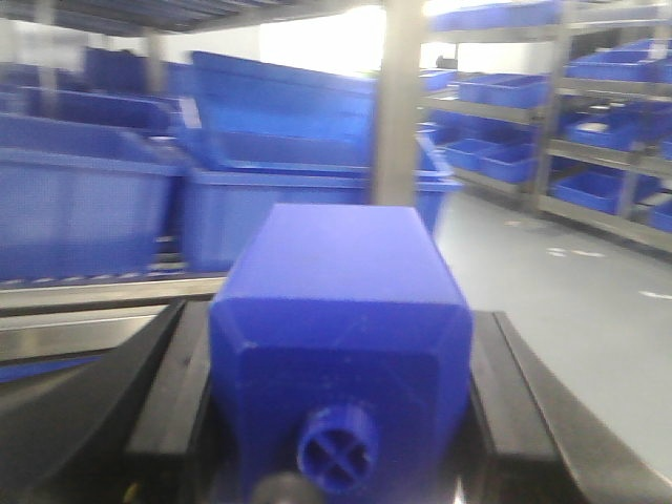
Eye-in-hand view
Let me know whether pixel [156, 348] is farther from the camera than 4.1 cm. Write 1 for yes and 0 for no.
1

what's the gap in depth from pixel [356, 93] to pixel [583, 321]
Round it. Reply in plain English.
Along the depth axis, pixel [583, 321] lies beyond pixel [356, 93] by 125 cm.

how far is pixel [44, 145] from pixel [645, 352] in real life
Round it. Reply in plain English.
Straight-line distance, pixel [645, 352] to pixel [44, 145]: 224 cm.

which one closer to camera, pixel [347, 389] or pixel [645, 352]? Reply in plain English.
Between pixel [347, 389] and pixel [645, 352], the one closer to the camera is pixel [347, 389].

